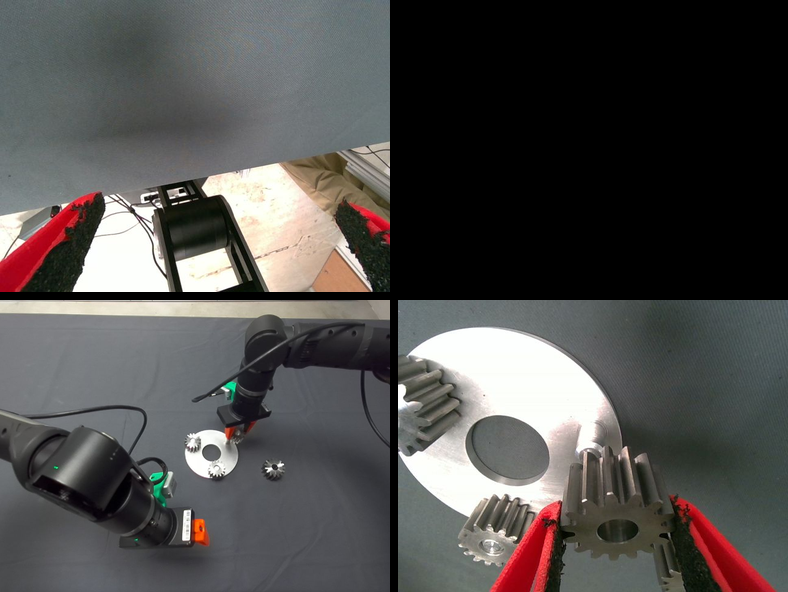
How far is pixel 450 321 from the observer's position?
0.365 ft

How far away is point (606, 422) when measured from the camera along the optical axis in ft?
0.426

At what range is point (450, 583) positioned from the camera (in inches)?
9.20

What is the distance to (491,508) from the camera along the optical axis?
0.494ft

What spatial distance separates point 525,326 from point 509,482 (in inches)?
3.86

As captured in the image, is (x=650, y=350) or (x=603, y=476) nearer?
(x=603, y=476)

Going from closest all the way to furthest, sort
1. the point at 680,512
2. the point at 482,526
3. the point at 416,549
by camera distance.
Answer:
1. the point at 680,512
2. the point at 482,526
3. the point at 416,549

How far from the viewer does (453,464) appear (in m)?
0.148

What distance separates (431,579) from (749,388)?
12.49 inches

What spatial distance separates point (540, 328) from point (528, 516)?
12.1cm

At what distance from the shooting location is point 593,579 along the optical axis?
22.1 cm

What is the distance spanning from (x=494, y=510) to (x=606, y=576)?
0.431 feet

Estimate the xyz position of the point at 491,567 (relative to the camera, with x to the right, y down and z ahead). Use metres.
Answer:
(-0.099, 0.117, 0.217)

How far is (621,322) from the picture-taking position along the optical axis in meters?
0.112

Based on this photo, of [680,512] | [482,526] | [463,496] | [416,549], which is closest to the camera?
[680,512]

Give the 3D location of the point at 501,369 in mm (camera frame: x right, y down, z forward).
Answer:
(-48, -36, 116)

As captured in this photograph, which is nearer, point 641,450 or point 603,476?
point 603,476

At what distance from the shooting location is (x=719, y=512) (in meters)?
0.173

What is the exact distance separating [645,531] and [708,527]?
0.073ft

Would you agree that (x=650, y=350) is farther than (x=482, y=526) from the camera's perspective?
No

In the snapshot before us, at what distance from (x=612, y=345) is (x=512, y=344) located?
0.158 ft

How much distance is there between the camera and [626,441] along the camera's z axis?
14.3 cm

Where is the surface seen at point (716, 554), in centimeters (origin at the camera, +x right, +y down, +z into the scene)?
(3.5, 3.3, 6.8)
